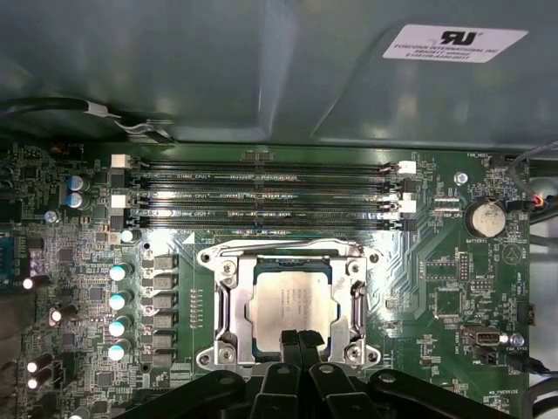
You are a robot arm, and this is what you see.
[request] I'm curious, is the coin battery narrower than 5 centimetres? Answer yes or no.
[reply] yes
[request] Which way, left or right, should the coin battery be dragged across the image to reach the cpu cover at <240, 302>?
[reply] left
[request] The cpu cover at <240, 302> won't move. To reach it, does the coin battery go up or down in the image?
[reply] down
